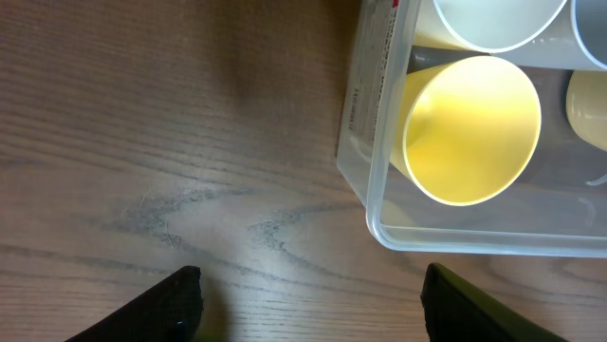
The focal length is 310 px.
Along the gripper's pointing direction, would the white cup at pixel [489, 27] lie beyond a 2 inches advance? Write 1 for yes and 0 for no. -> 1
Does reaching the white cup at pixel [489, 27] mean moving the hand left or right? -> right
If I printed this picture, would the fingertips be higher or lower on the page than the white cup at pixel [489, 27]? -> lower
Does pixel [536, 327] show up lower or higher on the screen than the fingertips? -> lower
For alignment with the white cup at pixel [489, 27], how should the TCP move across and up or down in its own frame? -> right: 3.5 inches, up: 2.8 inches
